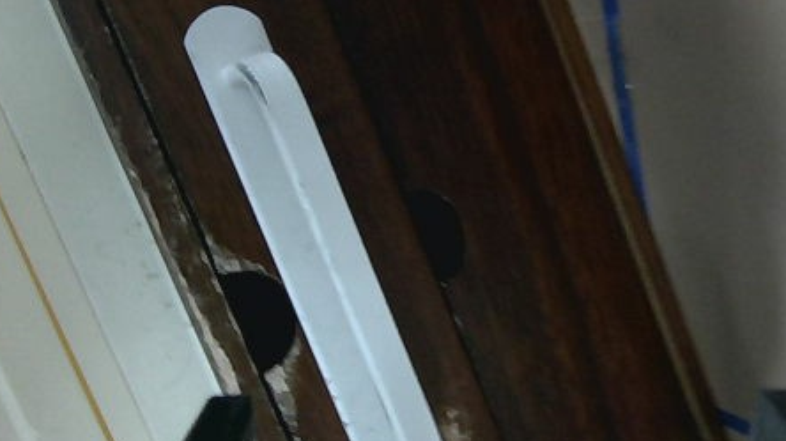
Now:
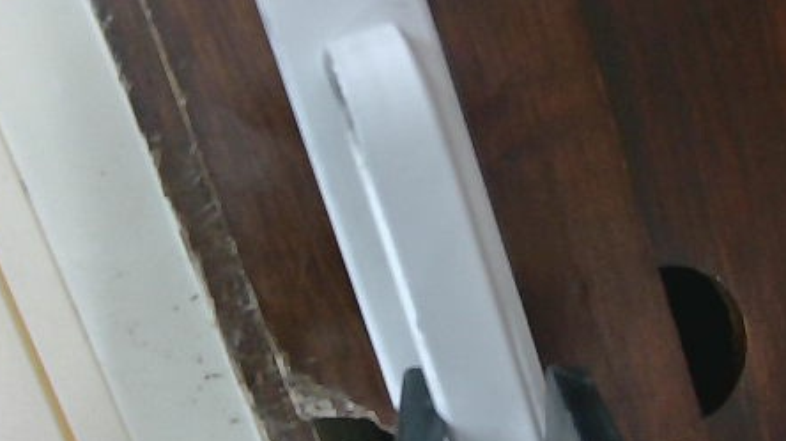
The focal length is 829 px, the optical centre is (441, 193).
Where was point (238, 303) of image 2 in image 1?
[172, 220]
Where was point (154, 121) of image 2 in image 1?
[116, 108]
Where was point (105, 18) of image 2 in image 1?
[83, 46]
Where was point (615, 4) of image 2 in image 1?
[374, 44]
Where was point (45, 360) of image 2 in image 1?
[38, 270]
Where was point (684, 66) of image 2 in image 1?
[414, 79]
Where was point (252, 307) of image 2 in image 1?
[182, 221]
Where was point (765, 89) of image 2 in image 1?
[456, 91]
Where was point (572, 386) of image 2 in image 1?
on the gripper
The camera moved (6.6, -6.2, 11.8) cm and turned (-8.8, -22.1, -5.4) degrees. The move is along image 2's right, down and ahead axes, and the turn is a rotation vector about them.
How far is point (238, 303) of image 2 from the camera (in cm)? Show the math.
In image 1: (172, 220)
Lens distortion: small
Corrected for the turn = (172, 220) rotated by (8.8, 22.1, 5.4) degrees = (505, 83)
Disparity in x = 505 − 238 = 267 px
Pixels from centre = 505 − 441 = 64 px
Depth = (focal length × move right − pixels from centre × move ahead) / disparity = (829 × 6.6 − 64 × 11.8) / 267 = (5471.4 − 755.2) / 267 = 4716.2 / 267 = 17.7 cm
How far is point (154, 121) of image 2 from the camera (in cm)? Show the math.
In image 1: (116, 108)
Lens distortion: small
Corrected for the turn = (116, 108) rotated by (8.8, 22.1, 5.4) degrees = (462, -29)
Disparity in x = 462 − 154 = 308 px
Pixels from centre = 462 − 441 = 21 px
Depth = (focal length × move right − pixels from centre × move ahead) / disparity = (829 × 6.6 − 21 × 11.8) / 308 = (5471.4 − 247.8) / 308 = 5223.6 / 308 = 17.0 cm
